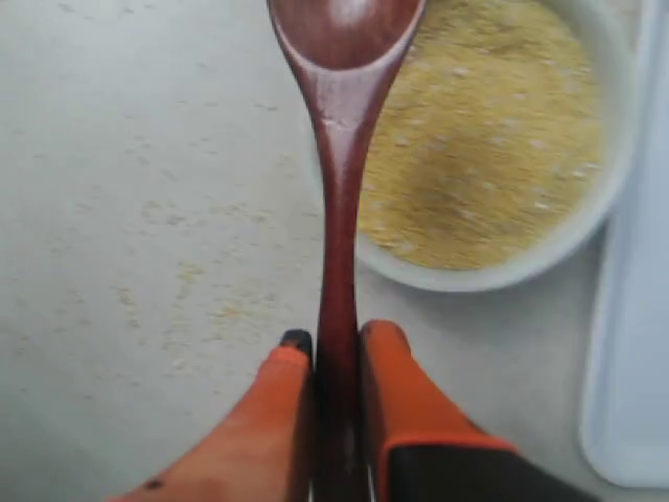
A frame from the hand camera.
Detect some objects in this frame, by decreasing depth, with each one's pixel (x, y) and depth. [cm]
- white plastic tray: [624, 424]; 25.9 cm
- yellow grain: [487, 135]; 19.9 cm
- white bowl: [598, 29]; 19.6 cm

